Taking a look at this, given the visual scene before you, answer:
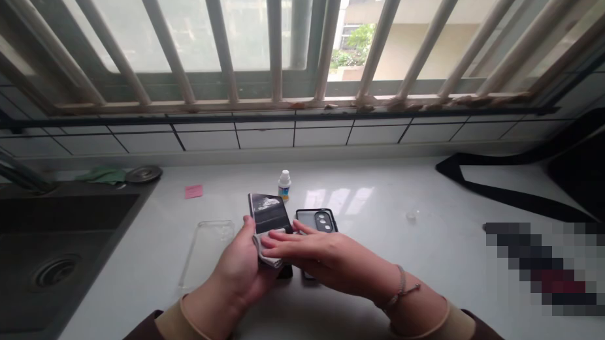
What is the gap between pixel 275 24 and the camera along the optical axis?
14.26 inches

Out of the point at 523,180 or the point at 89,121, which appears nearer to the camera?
the point at 89,121

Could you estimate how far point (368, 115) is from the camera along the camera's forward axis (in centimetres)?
54.1

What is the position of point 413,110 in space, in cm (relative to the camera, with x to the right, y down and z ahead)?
(26.9, -19.4, 54.3)

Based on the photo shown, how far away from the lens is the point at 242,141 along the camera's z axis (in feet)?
1.78

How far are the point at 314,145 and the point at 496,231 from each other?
0.43 m

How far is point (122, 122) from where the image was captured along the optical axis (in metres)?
0.45

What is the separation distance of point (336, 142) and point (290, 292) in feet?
1.49

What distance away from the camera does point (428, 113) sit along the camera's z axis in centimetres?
56.0

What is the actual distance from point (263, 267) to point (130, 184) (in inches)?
18.03

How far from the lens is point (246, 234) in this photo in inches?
11.53

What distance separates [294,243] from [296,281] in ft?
0.43

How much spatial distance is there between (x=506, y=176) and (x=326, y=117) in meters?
0.49

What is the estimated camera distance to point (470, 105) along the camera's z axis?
1.840 feet

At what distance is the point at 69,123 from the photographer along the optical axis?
0.43 metres

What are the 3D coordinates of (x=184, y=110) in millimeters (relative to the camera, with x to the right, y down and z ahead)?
(-274, -184, 453)

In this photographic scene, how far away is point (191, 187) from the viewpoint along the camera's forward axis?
48.4 cm

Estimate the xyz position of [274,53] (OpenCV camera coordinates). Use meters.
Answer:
(-0.054, -0.303, 0.398)

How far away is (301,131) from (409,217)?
0.36 metres
